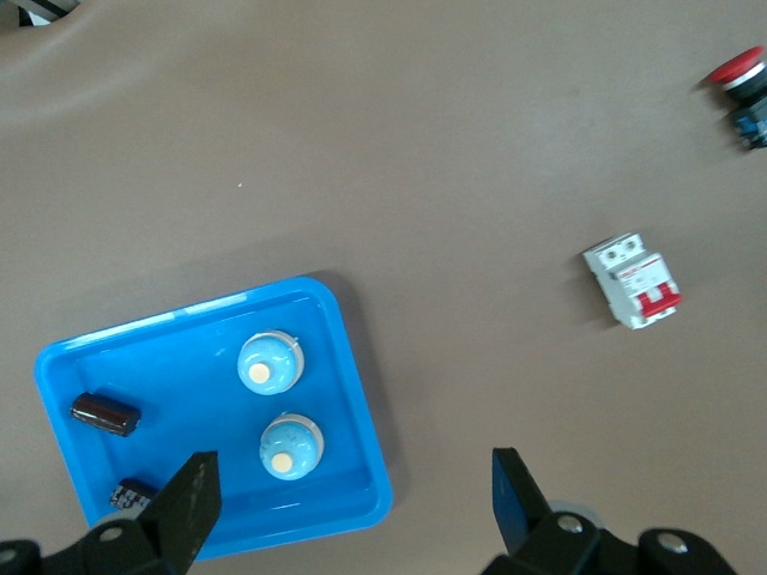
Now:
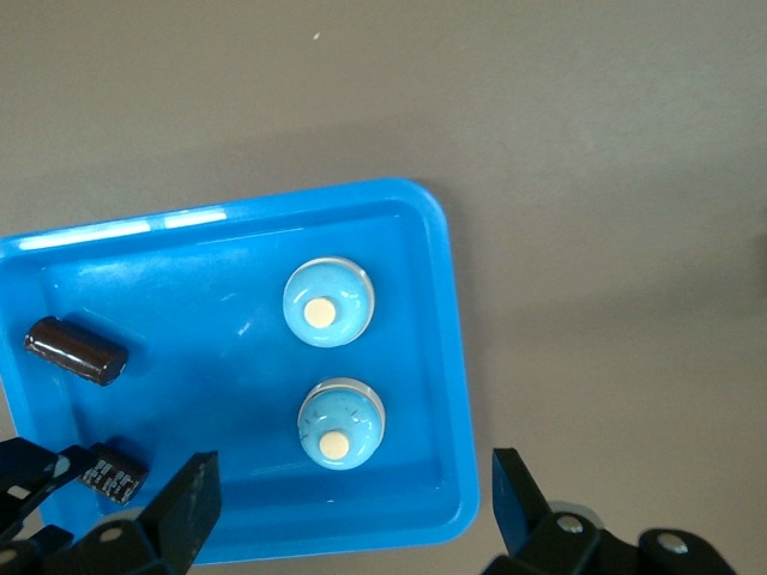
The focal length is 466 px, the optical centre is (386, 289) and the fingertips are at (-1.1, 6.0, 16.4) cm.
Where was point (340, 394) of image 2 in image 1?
[285, 426]
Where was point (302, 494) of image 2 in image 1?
[267, 501]
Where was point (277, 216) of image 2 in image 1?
[228, 308]
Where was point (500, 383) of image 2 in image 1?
[401, 407]
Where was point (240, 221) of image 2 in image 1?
[205, 314]
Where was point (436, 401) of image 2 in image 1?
[355, 425]
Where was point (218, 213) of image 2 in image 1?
[190, 311]
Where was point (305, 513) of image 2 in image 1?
[271, 515]
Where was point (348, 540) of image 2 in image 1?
[301, 531]
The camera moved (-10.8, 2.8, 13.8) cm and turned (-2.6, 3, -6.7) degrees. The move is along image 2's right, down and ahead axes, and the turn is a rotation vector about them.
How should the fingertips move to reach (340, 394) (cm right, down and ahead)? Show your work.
Same point in image 1: (285, 426)
Lens distortion: small
Corrected for the turn = (285, 426) rotated by (2.6, -3, 6.7) degrees = (246, 391)
Shift in x = 246 - 340 = -94 px
Pixels from centre = 246 - 386 = -140 px
Depth = (focal length * move right - pixels from centre * move ahead) / shift = (466 * (-10.8) - (-140) * 13.8) / (-94) = (-5032.8 - (-1932)) / (-94) = -3100.8 / (-94) = 33.0 cm
Right of the camera = (x - centre x) * depth / focal length = (340 - 386) * 33.0 / 466 = -3.3 cm
Down from the camera = (y - centre y) * depth / focal length = (394 - 289) * 33.0 / 466 = 7.4 cm
From the fingertips = (right, down, depth) - fingertips = (-3.3, 7.4, 33.0) - (-1.1, 6.0, 16.4) = (-2.2, 1.4, 16.6) cm
Between the fingers? no
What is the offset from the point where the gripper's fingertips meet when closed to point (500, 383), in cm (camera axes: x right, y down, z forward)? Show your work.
Same point in image 1: (401, 407)
Lens distortion: small
Corrected for the turn = (401, 407) rotated by (2.6, -3, 6.7) degrees = (364, 384)
Shift in x = 364 - 500 = -136 px
Pixels from centre = 364 - 386 = -22 px
Depth = (focal length * move right - pixels from centre * move ahead) / shift = (466 * (-10.8) - (-22) * 13.8) / (-136) = (-5032.8 - (-303.6)) / (-136) = -4729.2 / (-136) = 34.8 cm
Right of the camera = (x - centre x) * depth / focal length = (500 - 386) * 34.8 / 466 = 8.5 cm
Down from the camera = (y - centre y) * depth / focal length = (383 - 289) * 34.8 / 466 = 7.0 cm
From the fingertips = (right, down, depth) - fingertips = (8.5, 7.0, 34.8) - (-1.1, 6.0, 16.4) = (9.6, 1.0, 18.4) cm
Between the fingers? no
